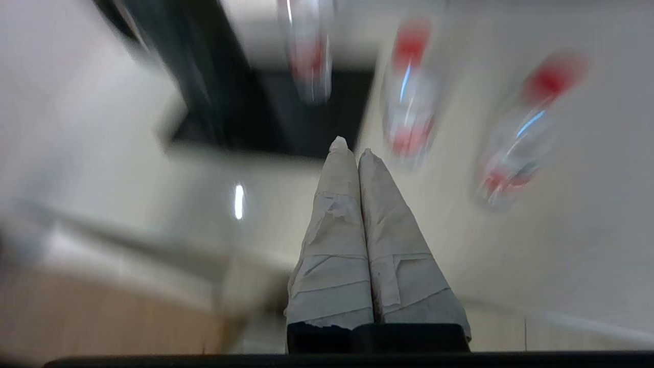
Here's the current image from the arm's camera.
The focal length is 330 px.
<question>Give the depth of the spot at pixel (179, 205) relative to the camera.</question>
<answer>roughly 504 mm</answer>
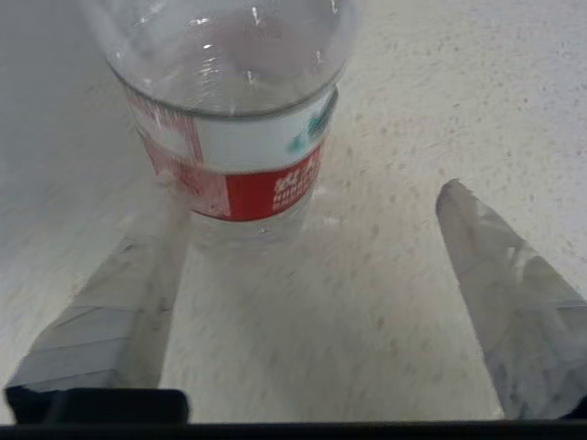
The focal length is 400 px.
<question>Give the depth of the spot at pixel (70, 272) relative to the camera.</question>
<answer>roughly 169 mm</answer>
